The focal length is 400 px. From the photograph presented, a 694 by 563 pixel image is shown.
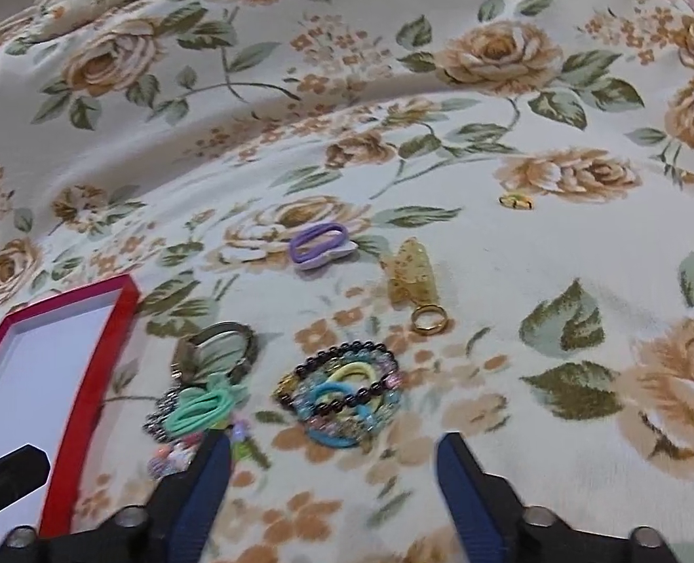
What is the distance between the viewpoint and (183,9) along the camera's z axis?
18.85 inches

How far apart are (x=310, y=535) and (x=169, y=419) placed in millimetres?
118

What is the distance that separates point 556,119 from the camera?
0.451 m

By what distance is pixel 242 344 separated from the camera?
0.279 meters

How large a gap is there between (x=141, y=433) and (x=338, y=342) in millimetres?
151

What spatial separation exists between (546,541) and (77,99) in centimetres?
71.7

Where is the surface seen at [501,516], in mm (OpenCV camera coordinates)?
(34, 49, 71)

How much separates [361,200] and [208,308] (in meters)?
0.174

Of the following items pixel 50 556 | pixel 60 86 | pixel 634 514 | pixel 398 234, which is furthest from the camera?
pixel 60 86

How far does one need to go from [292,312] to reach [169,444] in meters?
0.126

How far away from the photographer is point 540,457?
155 millimetres

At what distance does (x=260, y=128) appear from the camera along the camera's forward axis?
55.2cm

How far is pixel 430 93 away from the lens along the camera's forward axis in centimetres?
52.9

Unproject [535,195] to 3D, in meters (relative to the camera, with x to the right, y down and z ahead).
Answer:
(0.167, -0.081, 0.328)

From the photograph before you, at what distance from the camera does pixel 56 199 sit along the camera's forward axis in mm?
523

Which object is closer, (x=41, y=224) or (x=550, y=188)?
(x=550, y=188)

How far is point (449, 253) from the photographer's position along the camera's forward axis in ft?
0.963

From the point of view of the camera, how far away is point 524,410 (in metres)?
0.179

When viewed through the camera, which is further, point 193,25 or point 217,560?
point 193,25

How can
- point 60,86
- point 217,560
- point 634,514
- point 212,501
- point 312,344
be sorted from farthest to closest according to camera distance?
point 60,86, point 312,344, point 217,560, point 634,514, point 212,501

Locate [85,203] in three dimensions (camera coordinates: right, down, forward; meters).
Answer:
(-0.414, -0.139, 0.542)

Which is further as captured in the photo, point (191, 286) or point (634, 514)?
point (191, 286)

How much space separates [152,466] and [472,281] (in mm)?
240
